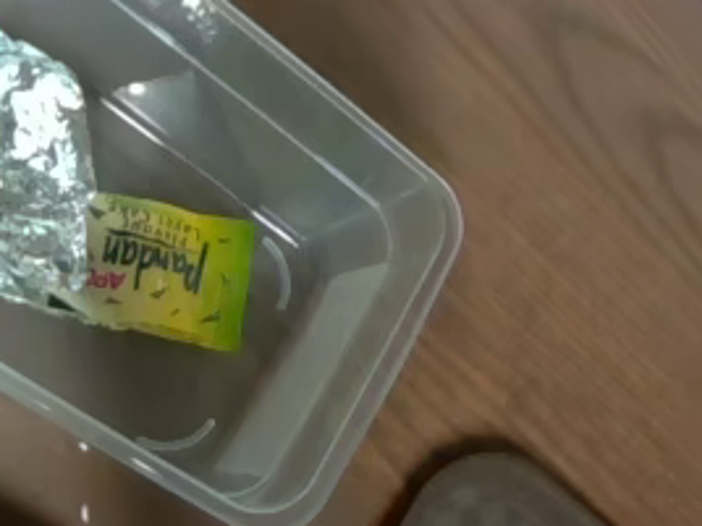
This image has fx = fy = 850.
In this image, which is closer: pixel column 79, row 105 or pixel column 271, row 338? pixel column 79, row 105
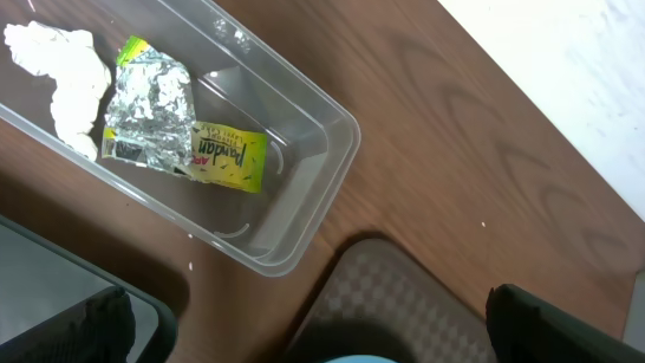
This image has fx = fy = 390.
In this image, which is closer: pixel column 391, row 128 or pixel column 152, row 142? pixel column 152, row 142
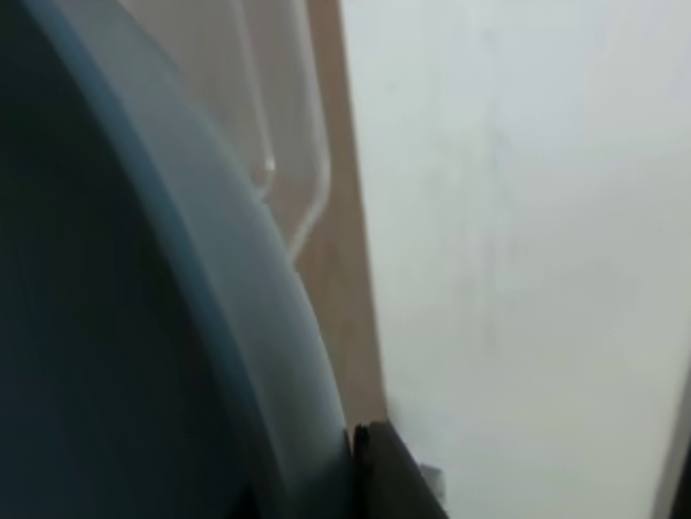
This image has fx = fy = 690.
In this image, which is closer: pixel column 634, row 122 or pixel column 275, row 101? pixel column 275, row 101
